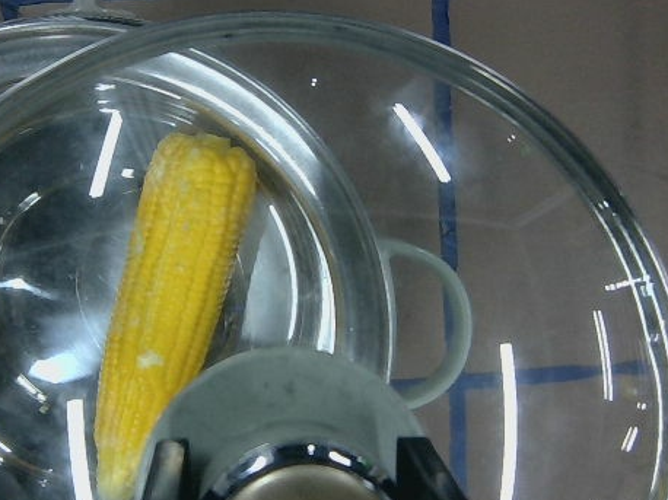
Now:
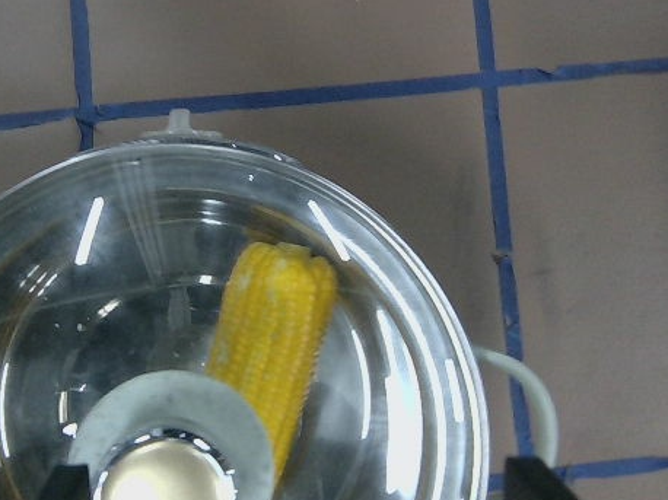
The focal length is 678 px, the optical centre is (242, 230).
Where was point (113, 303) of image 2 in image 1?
[33, 197]
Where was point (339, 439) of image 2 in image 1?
[261, 338]
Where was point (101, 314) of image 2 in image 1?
[22, 207]
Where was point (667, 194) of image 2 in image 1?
[616, 101]
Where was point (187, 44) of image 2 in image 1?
out of view
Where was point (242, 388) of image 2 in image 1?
[156, 279]
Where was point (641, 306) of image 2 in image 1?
[579, 216]
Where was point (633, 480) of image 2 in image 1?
[558, 386]
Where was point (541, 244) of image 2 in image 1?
[483, 149]
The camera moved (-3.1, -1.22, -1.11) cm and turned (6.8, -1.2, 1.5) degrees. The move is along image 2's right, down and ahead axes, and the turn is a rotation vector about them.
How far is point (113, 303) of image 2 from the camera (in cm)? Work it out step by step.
In image 1: (33, 197)
Lens distortion: small
Corrected for the turn = (33, 197) rotated by (-6.8, 1.2, -1.5) degrees = (48, 283)
Disparity in x = 48 - 113 = -65 px
Pixels from centre = 48 - 242 = -194 px
Depth = (focal length × move right - pixels from centre × move ahead) / disparity = (678 × (-3.1) - (-194) × (-1.11)) / (-65) = (-2101.8 - 215.34) / (-65) = -2317.14 / (-65) = 35.6 cm
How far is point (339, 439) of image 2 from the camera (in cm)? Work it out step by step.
In image 1: (261, 338)
Lens distortion: small
Corrected for the turn = (261, 338) rotated by (-6.8, 1.2, -1.5) degrees = (280, 422)
Disparity in x = 280 - 339 = -59 px
Pixels from centre = 280 - 242 = 38 px
Depth = (focal length × move right - pixels from centre × move ahead) / disparity = (678 × (-3.1) - 38 × (-1.11)) / (-59) = (-2101.8 - (-42.18)) / (-59) = -2059.62 / (-59) = 34.9 cm
